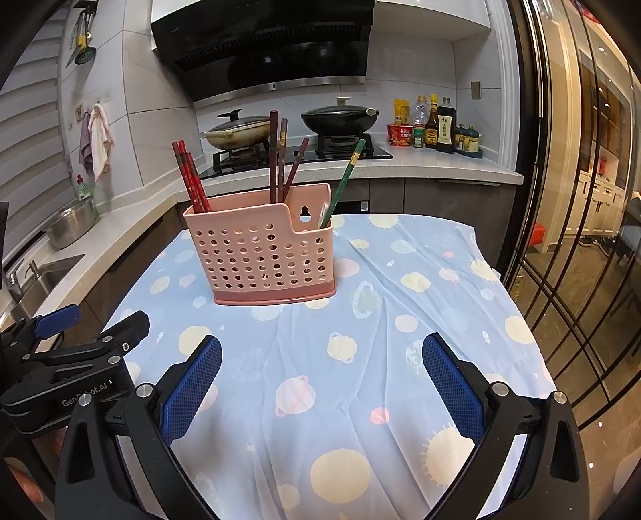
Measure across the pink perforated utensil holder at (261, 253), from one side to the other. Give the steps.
Physical size ~ 15.8 cm
Edge pixels: (255, 191), (269, 304)
Apparent size = sqrt((269 - 255)**2 + (304 - 191)**2) = 114 px
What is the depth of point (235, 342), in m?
0.290
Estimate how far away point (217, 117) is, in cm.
107.4
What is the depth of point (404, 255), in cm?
41.9
